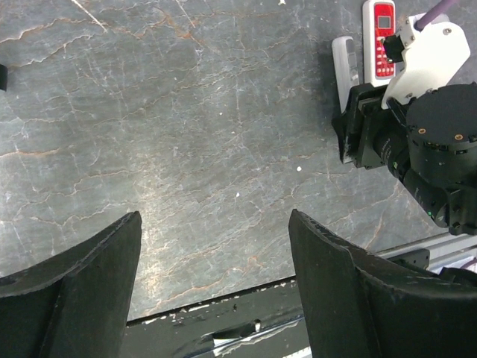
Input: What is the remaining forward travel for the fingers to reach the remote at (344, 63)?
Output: 31.2 cm.
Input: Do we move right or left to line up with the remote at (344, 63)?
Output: Right.
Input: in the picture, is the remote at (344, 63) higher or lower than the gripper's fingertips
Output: Higher.
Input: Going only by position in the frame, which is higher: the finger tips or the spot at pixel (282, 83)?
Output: The spot at pixel (282, 83).
